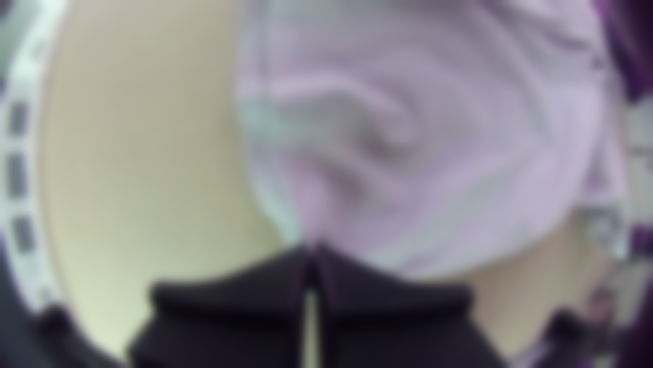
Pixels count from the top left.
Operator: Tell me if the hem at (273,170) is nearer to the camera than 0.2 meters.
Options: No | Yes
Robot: Yes
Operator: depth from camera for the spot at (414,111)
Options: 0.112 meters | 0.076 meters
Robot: 0.112 meters
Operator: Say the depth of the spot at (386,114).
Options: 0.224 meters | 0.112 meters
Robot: 0.112 meters
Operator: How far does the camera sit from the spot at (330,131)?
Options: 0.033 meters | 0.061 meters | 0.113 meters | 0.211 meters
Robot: 0.113 meters
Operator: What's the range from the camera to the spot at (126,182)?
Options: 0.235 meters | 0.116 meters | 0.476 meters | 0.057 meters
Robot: 0.116 meters
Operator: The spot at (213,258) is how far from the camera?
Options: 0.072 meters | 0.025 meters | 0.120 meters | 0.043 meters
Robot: 0.120 meters
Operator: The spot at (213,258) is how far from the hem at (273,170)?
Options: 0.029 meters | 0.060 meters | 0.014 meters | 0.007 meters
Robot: 0.060 meters
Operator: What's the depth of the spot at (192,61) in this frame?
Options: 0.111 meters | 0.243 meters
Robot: 0.111 meters
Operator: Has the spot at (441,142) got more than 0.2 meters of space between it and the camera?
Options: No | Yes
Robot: No
